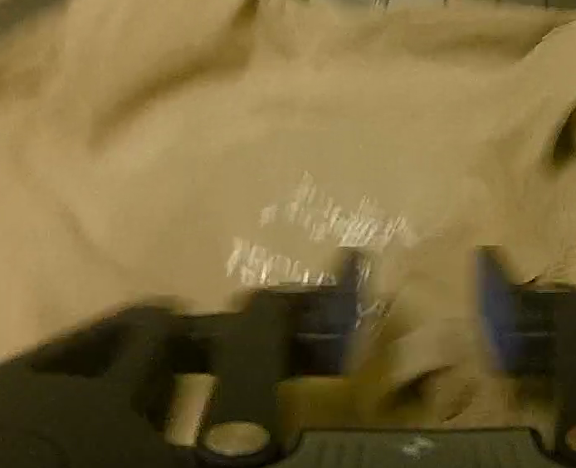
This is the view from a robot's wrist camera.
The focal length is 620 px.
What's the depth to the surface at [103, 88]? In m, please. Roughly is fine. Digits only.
0.32
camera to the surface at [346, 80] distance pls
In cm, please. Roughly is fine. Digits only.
28
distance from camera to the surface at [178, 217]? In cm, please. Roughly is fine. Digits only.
24
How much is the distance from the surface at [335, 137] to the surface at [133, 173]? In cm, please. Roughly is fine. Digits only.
10
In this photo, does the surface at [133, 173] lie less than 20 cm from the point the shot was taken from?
no
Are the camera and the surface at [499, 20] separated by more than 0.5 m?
no
